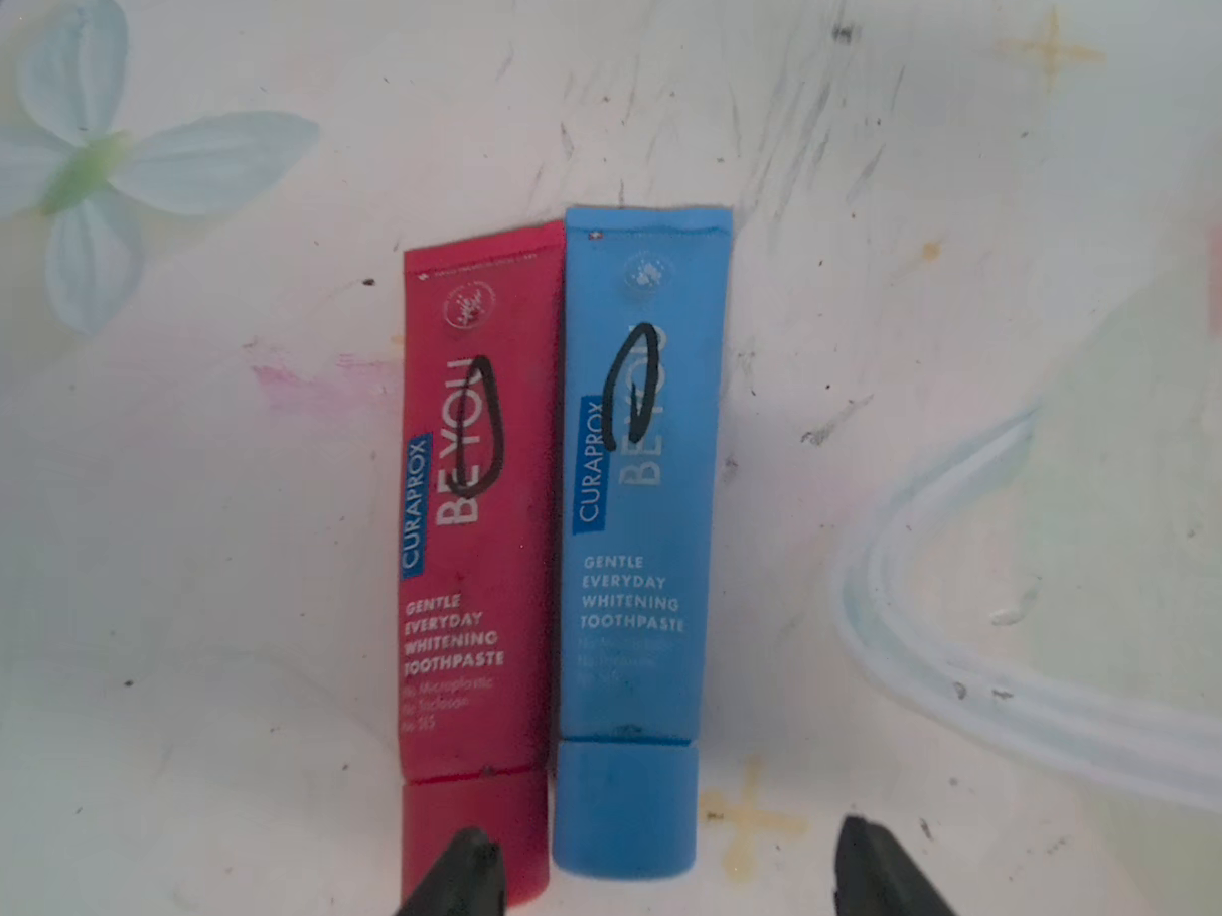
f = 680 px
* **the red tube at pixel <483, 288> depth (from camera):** 178 mm
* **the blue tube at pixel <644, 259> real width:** 33 mm
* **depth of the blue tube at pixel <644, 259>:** 172 mm
